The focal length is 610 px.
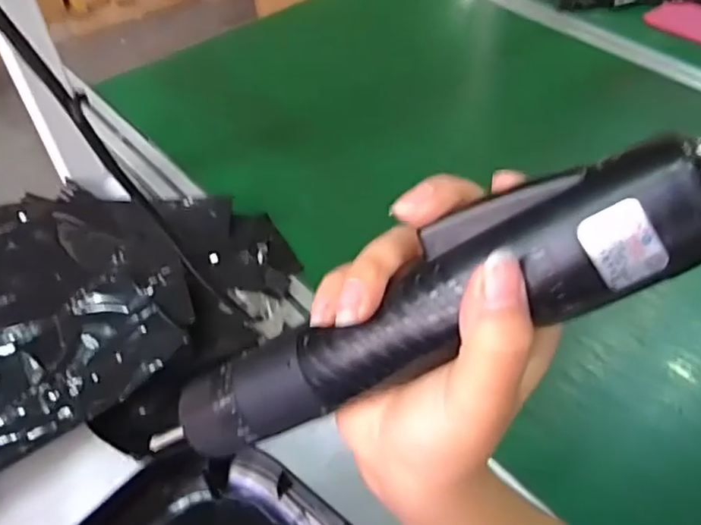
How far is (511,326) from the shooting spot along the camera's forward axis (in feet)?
0.54

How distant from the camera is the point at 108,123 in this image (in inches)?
30.90

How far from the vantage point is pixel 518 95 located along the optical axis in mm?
1025

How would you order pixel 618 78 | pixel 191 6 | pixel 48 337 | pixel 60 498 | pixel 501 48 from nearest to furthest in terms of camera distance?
1. pixel 60 498
2. pixel 48 337
3. pixel 618 78
4. pixel 501 48
5. pixel 191 6

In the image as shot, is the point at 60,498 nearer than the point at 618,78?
Yes

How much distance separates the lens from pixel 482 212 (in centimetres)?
18.1

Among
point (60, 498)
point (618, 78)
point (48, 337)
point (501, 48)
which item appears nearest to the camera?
point (60, 498)

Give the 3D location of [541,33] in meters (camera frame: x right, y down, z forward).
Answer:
(0.298, -0.357, 0.944)

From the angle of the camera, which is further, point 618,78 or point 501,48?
point 501,48

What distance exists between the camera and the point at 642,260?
6.26 inches

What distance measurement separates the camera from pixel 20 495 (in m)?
0.45

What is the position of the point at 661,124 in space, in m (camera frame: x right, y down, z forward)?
(0.447, -0.199, 0.872)

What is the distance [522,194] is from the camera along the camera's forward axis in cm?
17.6

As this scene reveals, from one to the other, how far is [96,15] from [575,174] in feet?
9.29

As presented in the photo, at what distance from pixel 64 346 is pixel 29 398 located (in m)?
0.05

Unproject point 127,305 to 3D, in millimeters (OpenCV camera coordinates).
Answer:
(-194, 37, 530)

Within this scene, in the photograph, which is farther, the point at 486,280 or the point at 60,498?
the point at 60,498

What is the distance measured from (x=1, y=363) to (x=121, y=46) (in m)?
2.33

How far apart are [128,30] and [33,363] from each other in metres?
2.35

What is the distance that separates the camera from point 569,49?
3.040ft

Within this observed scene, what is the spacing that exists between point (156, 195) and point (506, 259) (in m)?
0.59

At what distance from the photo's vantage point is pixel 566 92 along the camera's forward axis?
96.9 centimetres
